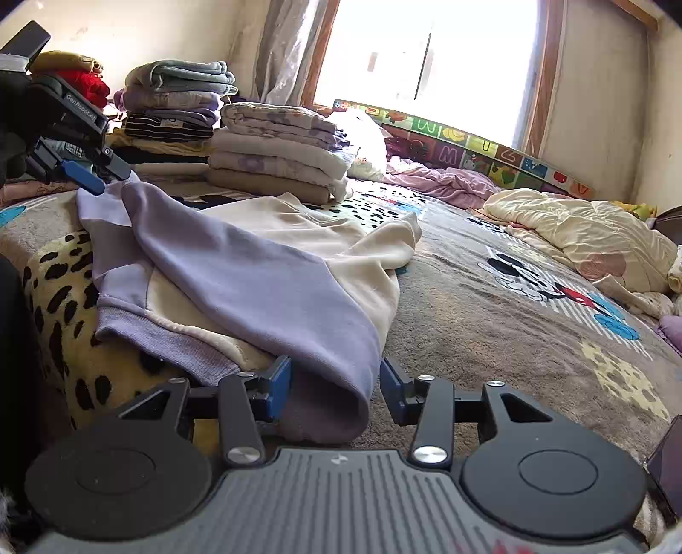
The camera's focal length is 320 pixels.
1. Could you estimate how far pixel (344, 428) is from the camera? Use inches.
6
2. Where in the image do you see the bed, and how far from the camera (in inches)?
(490, 341), 11 in
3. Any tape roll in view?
no
